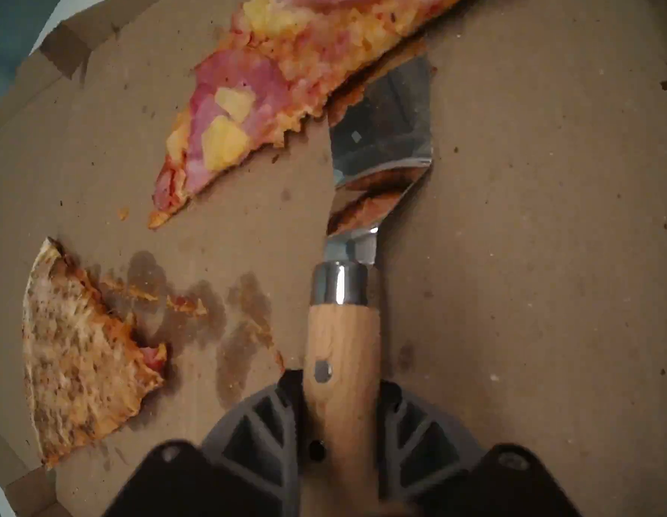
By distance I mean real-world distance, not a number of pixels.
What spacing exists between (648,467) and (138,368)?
8.34 inches

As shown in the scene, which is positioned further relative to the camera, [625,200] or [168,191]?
[168,191]

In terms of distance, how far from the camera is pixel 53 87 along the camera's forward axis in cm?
34.5

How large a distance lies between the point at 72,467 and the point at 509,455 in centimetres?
31.8

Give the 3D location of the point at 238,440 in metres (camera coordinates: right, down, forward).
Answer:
(-0.023, 0.044, 0.084)

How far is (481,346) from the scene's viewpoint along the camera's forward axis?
112mm

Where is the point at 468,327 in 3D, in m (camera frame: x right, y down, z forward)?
(0.044, 0.022, 0.115)

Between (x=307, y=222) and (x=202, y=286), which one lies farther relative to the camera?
(x=202, y=286)

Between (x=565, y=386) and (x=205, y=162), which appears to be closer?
(x=565, y=386)

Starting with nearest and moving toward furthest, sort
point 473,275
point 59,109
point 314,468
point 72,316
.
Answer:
point 314,468
point 473,275
point 72,316
point 59,109

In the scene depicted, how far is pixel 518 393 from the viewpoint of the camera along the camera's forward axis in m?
0.104

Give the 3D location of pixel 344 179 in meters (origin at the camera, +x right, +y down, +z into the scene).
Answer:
(0.004, -0.030, 0.139)

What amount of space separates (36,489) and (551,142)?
1.345 feet

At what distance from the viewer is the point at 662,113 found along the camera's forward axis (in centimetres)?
9.1

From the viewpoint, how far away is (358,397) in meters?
0.102

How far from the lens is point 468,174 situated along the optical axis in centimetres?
12.1

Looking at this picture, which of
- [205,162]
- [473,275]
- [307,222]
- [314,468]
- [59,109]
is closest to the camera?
[314,468]

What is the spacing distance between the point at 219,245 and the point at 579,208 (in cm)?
14.9

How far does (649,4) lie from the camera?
93mm

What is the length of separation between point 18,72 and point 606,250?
0.551 metres

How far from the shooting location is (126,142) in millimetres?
241

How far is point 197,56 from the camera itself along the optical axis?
0.209m

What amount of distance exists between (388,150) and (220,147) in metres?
0.081
